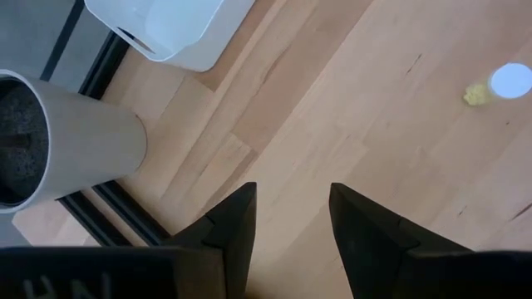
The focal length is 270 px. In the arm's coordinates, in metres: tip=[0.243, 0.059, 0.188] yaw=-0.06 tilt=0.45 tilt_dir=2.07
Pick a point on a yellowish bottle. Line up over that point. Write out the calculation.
Yellowish bottle: at (507, 85)
Where the gripper would land: (322, 174)
Error right in the image ≈ 0.144 m
Error up in the image ≈ 0.072 m
Image right, in the arm's axes = (cos(yaw), sin(yaw)) = (cos(-0.06), sin(-0.06)) = (0.998, -0.060)
Image up, in the arm's axes = (-sin(yaw), cos(yaw)) = (0.060, 0.998)
Move = error right × image right + error up × image up = 0.144 × (0.998, -0.060) + 0.072 × (0.060, 0.998) = (0.148, 0.063) m
New position = tip + move = (0.243, 0.059) + (0.148, 0.063) = (0.391, 0.122) m
Length of the move = √(0.148² + 0.063²) = 0.161 m
Lined up before the move (within 0.02 m)? 0.161 ≥ 0.02, so no
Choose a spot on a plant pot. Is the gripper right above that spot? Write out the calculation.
Plant pot: at (78, 137)
Where the gripper would land: (322, 174)
Error right in the image ≈ -0.227 m
Error up in the image ≈ 0.039 m
Image right, in the arm's axes = (cos(yaw), sin(yaw)) = (cos(-0.06), sin(-0.06)) = (0.998, -0.060)
Image up, in the arm's axes = (-sin(yaw), cos(yaw)) = (0.060, 0.998)
Move = error right × image right + error up × image up = -0.227 × (0.998, -0.060) + 0.039 × (0.060, 0.998) = (-0.224, 0.053) m
New position = tip + move = (0.243, 0.059) + (-0.224, 0.053) = (0.019, 0.112) m
Length of the move = √((-0.224)² + 0.053²) = 0.230 m
Lined up (within 0.02 m)? 0.230 ≥ 0.02, so no
